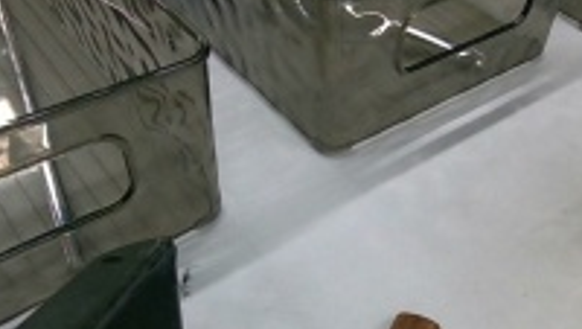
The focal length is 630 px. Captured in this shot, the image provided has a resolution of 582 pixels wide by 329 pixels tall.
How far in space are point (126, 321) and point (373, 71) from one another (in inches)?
7.74

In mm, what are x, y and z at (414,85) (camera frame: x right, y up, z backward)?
(55, 35, -281)

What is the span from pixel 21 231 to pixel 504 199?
0.625 ft

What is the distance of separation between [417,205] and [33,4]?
9.18 inches

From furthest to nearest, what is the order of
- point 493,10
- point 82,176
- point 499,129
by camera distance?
point 493,10 → point 499,129 → point 82,176

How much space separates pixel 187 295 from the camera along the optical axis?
229mm

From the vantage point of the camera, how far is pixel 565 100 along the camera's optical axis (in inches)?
12.12

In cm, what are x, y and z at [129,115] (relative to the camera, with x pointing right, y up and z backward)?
(-4.7, 1.4, -19.8)

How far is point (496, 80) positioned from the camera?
1.045 feet

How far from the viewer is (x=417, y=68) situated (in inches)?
10.78

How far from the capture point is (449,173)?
271 millimetres

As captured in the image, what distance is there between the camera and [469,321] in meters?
0.217

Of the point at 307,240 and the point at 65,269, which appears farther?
the point at 307,240

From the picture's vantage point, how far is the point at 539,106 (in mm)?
305

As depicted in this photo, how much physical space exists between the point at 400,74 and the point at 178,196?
10.6cm

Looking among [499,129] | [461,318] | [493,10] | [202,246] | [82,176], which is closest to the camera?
[461,318]

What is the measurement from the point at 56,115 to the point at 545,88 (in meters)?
0.236

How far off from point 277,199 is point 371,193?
0.127 ft

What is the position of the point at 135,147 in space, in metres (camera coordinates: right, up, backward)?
(-0.048, 0.005, -0.208)

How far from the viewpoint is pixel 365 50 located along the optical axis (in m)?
0.249

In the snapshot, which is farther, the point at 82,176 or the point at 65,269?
the point at 82,176

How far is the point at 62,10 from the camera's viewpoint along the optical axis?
13.18 inches

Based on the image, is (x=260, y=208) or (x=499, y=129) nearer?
(x=260, y=208)
